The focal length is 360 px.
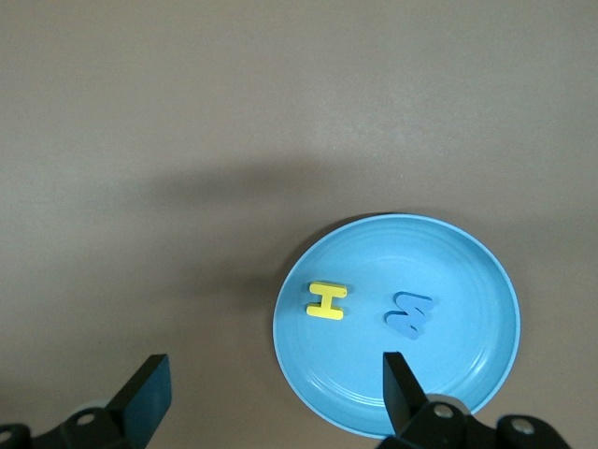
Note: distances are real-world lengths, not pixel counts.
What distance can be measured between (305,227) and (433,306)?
12.6 centimetres

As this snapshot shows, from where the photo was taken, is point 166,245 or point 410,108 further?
point 166,245

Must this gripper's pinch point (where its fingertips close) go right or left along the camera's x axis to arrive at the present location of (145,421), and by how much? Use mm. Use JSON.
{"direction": "left", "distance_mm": 43}

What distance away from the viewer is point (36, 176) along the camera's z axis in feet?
1.034

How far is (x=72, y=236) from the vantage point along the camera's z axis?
1.059 feet

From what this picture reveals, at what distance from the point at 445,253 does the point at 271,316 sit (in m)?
0.158

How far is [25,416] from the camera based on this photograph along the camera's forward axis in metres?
0.360

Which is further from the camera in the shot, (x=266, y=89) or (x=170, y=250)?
(x=170, y=250)

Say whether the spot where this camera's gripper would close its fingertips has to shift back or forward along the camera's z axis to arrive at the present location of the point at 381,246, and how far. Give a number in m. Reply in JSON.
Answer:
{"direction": "forward", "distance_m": 0.134}

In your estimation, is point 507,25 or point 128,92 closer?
point 507,25

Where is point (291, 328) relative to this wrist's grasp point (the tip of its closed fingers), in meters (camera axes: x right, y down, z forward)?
(0.003, 0.029, 0.147)

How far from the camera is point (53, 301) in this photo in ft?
1.102

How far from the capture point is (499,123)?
0.920 ft

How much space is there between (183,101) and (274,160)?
0.088 m

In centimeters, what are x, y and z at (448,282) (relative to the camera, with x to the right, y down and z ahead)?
(12.3, 4.7, 30.0)

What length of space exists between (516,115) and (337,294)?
0.199 metres

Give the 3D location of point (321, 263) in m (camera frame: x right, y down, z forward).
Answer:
(0.017, 0.031, 0.302)

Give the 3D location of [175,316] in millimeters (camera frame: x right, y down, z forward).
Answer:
(-115, 83, 330)

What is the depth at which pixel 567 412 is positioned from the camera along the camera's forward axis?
0.318m

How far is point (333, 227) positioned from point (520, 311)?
176 mm

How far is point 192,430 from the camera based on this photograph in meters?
0.350

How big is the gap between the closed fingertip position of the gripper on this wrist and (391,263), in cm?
16.5

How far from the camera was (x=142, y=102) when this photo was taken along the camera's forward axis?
11.72 inches

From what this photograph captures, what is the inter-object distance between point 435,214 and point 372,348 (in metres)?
0.128

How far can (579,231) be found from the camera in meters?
0.290
